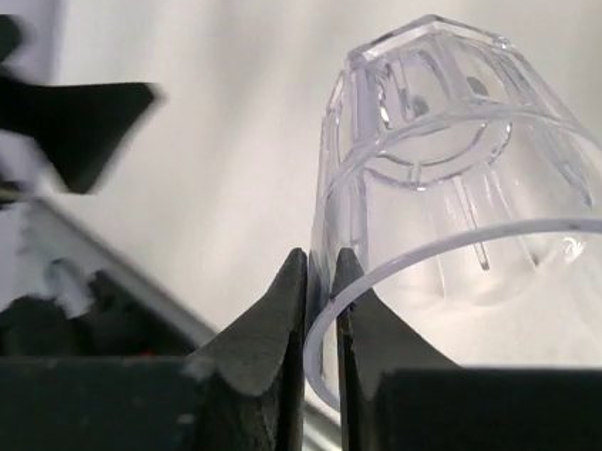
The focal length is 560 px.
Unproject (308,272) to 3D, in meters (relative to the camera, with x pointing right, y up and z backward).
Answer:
(0.002, -0.012, -0.140)

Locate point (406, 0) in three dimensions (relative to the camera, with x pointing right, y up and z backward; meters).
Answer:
(0.070, 0.151, -0.362)

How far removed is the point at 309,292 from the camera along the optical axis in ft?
0.415

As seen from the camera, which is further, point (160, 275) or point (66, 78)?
point (66, 78)

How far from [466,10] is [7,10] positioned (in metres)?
0.599

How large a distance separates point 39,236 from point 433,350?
31.40 inches

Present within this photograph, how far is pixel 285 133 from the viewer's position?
44.8 cm

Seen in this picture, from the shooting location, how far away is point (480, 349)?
5.58 inches

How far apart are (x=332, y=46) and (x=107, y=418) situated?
40.4 centimetres

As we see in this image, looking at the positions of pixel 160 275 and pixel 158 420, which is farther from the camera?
pixel 160 275

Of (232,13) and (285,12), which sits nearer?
(285,12)

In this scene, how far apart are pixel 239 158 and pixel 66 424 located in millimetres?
461

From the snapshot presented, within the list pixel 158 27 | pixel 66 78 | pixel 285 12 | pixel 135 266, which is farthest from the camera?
pixel 66 78

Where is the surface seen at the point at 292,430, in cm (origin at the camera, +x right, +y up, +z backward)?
(-0.1, -3.3, -9.2)

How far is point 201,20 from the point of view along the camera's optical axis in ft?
1.690

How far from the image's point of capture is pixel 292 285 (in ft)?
0.389

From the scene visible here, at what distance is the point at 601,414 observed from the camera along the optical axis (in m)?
0.032

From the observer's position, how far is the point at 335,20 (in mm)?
405

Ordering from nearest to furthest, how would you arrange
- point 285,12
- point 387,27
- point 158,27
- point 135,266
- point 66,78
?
point 387,27 → point 285,12 → point 158,27 → point 135,266 → point 66,78

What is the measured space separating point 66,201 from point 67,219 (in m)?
0.024

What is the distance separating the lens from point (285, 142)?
1.471 ft

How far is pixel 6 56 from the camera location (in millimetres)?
213

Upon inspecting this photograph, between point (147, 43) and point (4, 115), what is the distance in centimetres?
28.9
